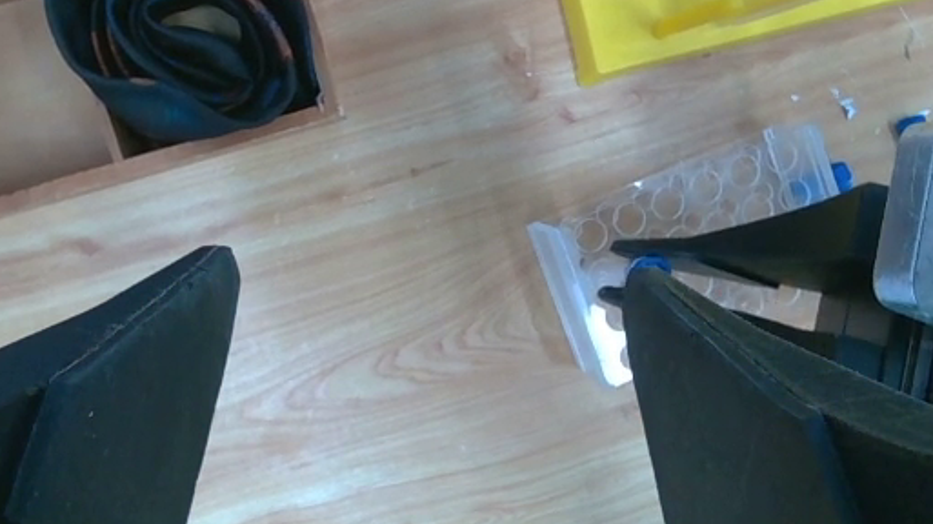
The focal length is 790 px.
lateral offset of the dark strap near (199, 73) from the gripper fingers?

left by 9.2 cm

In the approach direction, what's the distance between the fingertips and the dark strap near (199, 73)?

14.3 cm

